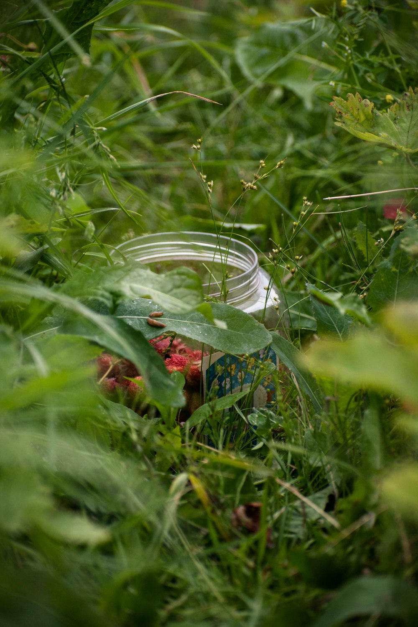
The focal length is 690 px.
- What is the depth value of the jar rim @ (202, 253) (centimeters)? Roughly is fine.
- 43 centimeters from the camera.
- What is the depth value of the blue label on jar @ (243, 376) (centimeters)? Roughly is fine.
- 39 centimeters from the camera.
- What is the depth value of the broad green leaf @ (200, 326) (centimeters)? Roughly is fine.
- 36 centimeters from the camera.
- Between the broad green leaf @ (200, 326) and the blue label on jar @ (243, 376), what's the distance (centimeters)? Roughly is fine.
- About 5 centimeters.
